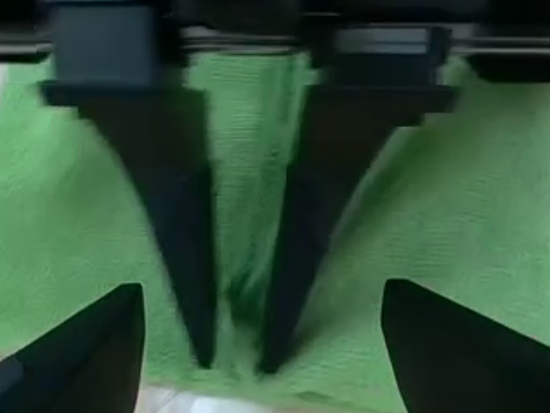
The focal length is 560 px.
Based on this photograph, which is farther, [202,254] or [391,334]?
[202,254]

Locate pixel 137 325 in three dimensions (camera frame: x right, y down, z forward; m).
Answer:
(-0.024, 0.021, 0.097)

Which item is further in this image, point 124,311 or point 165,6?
point 165,6

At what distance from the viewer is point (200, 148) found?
5.33 inches

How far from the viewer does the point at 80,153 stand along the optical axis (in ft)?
0.68

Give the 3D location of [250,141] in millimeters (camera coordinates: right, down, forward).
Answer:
(-9, -23, 199)

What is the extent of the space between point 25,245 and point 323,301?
4.24 inches

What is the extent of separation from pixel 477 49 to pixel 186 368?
0.12 metres

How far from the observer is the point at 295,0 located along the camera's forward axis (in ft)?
0.36

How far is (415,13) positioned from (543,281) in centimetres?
9.1

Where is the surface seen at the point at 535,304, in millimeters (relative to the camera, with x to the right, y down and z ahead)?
(72, 27, 166)

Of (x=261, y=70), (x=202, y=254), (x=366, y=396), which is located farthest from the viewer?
(x=261, y=70)

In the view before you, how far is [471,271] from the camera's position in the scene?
0.564 ft

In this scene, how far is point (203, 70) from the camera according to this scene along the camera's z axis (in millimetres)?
214

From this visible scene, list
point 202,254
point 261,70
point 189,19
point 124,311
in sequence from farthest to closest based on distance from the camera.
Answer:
point 261,70
point 202,254
point 189,19
point 124,311

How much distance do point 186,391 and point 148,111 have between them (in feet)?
0.30

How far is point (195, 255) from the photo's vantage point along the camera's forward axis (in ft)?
0.46

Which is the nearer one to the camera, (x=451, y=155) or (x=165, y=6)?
(x=165, y=6)

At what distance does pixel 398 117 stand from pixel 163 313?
10.0cm

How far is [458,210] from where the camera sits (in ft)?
0.59

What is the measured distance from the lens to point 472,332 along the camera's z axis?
0.08 metres

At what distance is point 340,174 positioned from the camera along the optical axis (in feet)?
0.42

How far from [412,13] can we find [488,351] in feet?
0.24
